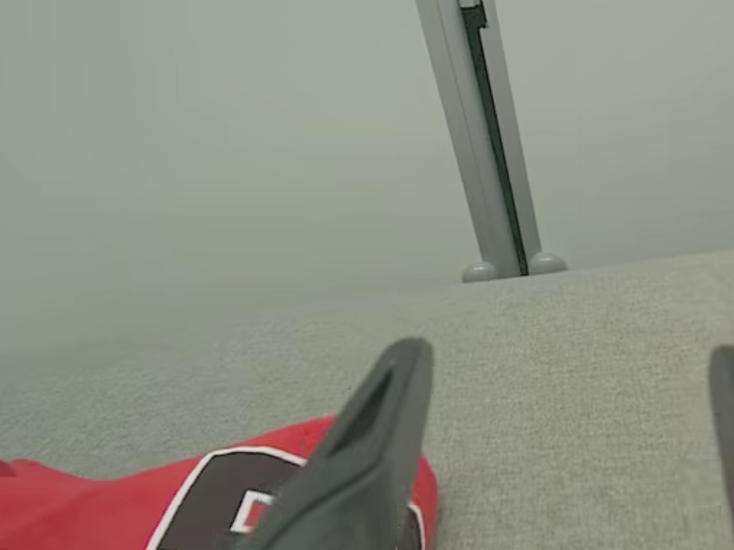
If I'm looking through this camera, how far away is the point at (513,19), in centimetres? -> approximately 62.7 centimetres
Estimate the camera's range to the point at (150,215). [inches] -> approximately 32.8 inches
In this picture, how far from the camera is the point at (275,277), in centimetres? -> approximately 82.4 centimetres
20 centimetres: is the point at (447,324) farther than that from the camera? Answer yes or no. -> yes
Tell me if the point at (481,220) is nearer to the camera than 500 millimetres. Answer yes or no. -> no
